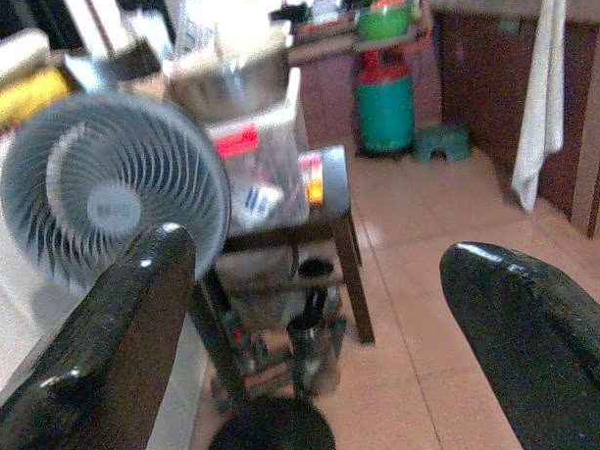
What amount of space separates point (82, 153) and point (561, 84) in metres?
1.24

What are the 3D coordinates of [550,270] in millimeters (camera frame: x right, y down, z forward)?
(48, 9, 76)

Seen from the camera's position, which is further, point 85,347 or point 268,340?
point 268,340

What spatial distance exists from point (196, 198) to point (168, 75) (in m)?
0.40

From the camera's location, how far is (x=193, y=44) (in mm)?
827

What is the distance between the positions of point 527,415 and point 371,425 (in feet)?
3.04

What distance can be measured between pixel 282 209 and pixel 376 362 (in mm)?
496

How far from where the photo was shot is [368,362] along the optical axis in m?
1.04

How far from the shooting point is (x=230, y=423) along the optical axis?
36.19 inches

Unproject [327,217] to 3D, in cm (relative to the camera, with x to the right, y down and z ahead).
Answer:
(5.9, -1.7, 84.3)

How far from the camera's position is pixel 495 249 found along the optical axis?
89mm

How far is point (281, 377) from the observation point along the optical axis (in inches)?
36.96

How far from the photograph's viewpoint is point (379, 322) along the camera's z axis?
3.740 ft

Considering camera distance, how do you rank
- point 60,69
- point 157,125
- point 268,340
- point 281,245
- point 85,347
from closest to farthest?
point 85,347, point 157,125, point 60,69, point 281,245, point 268,340

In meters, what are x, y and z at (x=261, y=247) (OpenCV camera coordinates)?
(-0.086, 0.049, 0.883)

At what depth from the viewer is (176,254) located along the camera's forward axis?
0.09 metres

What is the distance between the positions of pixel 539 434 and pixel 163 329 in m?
0.07

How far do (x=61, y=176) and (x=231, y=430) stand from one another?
69.7 centimetres

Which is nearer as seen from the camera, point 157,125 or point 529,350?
point 529,350

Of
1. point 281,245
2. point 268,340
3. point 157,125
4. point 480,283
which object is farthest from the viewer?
point 268,340

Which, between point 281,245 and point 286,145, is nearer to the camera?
point 286,145

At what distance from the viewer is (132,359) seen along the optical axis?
6.5 cm

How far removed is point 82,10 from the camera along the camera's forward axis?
0.85 meters
